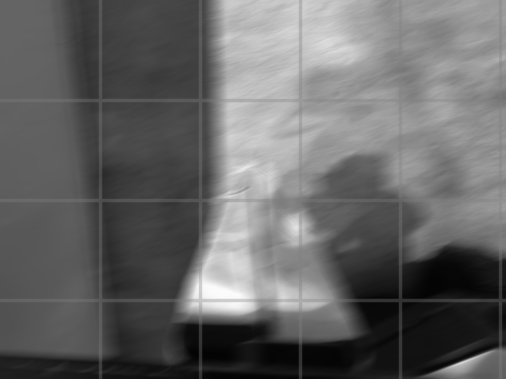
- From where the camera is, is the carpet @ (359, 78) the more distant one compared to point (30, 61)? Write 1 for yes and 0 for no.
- 1
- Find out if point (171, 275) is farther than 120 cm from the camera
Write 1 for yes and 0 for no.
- 0
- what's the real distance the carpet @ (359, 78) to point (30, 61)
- 39.4 cm
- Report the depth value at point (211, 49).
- 46.0 cm
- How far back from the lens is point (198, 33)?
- 45.4 cm
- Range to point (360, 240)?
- 53.7 cm
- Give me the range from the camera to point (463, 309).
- 33.7 cm
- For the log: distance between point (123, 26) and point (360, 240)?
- 45.9 cm
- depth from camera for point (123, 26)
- 44.6 cm
